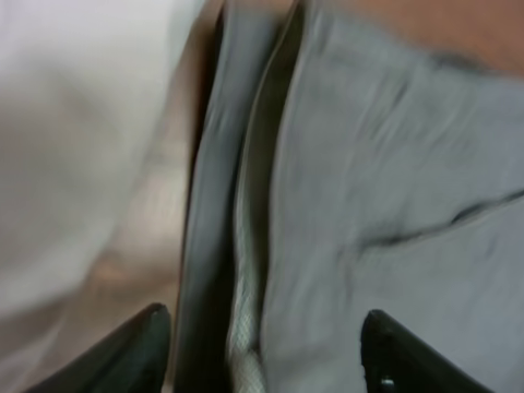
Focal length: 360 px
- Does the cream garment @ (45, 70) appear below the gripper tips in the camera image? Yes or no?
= no
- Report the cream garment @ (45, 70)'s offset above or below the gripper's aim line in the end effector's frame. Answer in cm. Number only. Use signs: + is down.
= -6.0
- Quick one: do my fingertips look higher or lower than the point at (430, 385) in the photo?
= higher
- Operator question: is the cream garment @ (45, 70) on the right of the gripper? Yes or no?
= no
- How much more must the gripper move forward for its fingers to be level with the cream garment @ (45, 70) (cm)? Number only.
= 4.5
